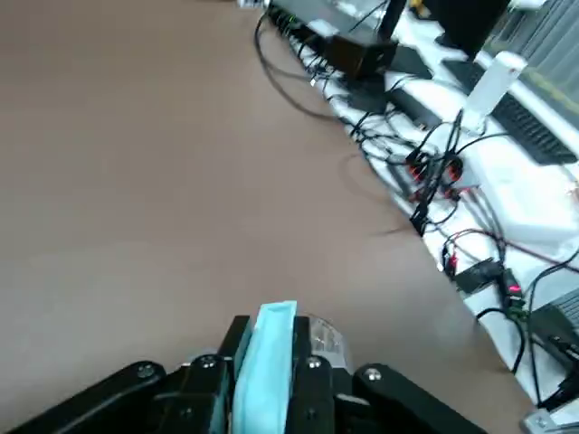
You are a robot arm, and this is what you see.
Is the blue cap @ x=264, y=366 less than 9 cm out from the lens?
No
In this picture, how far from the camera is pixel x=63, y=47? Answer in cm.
70 cm
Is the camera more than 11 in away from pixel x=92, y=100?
Yes
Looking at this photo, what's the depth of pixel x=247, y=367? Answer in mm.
128 mm
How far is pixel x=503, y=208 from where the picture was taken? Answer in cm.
65 cm
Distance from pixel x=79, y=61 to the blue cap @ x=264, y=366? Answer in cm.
78 cm
